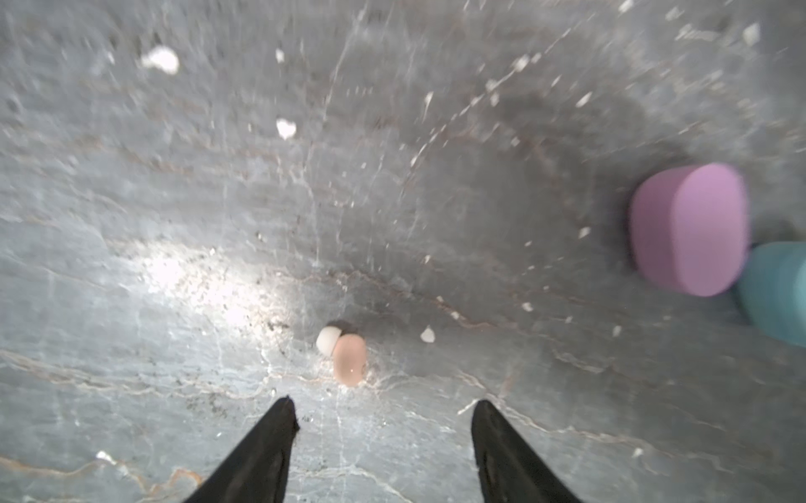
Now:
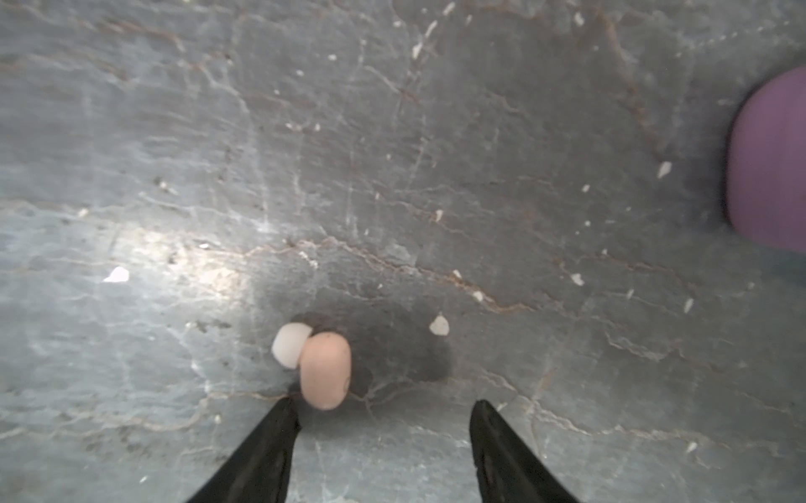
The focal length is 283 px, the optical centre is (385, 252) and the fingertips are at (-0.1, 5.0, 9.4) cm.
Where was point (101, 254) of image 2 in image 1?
[218, 277]
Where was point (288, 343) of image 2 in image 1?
[326, 340]
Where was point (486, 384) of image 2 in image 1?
[462, 382]
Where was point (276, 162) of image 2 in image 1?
[326, 224]
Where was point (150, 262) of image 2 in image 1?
[245, 283]
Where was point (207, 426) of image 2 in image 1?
[266, 398]
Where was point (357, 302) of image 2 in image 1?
[371, 315]
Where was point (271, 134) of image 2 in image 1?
[325, 208]
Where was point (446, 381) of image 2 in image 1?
[432, 377]
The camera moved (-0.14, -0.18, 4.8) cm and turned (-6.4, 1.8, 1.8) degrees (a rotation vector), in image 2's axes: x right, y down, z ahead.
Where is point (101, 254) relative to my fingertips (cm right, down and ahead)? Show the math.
In image 1: (218, 277)
Lens distortion: small
With the camera's turn undone = (218, 277) rotated by (6.4, -1.8, -1.8) degrees = (207, 251)
Disparity in x = 207 - 101 = 106 px
Pixels from centre = 207 - 385 = -178 px
Depth = (focal length · move right - pixels from centre · move ahead) / disparity = (283 · (-0.14) - (-178) · 4.8) / 106 = (-39.62 - (-854.4)) / 106 = 814.78 / 106 = 7.7 cm
Right of the camera = (x - centre x) · depth / focal length = (101 - 385) · 7.7 / 283 = -7.7 cm
Down from the camera = (y - centre y) · depth / focal length = (254 - 252) · 7.7 / 283 = 0.1 cm
From the fingertips = (right, down, depth) - fingertips = (-7.7, 0.1, 7.7) - (-0.1, 5.0, 9.4) = (-7.6, -4.9, -1.7) cm
Would closing now pinch that exact spot? no
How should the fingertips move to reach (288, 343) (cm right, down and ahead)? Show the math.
In image 1: (326, 340)
Lens distortion: small, but non-square pixels can throw off triangulation
Depth by eye ≈ 9.1 cm
Right of the camera = (x - centre x) · depth / focal length = (288 - 385) · 9.1 / 283 = -3.1 cm
Down from the camera = (y - centre y) · depth / focal length = (343 - 252) · 9.1 / 283 = 2.9 cm
From the fingertips = (right, down, depth) - fingertips = (-3.1, 2.9, 9.1) - (-0.1, 5.0, 9.4) = (-3.0, -2.1, -0.3) cm
Would closing now pinch that exact spot? no
